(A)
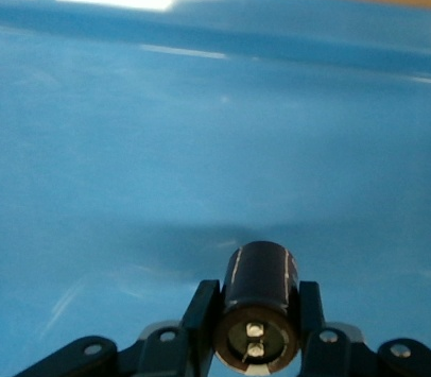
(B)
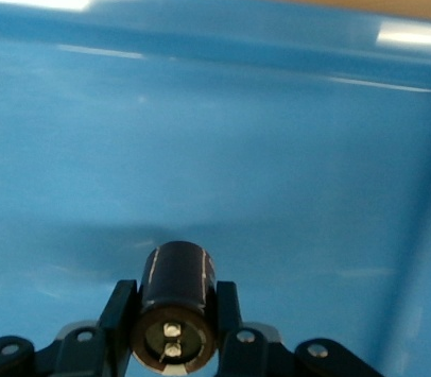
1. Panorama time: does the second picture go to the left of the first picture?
no
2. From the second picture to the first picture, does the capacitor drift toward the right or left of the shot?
right
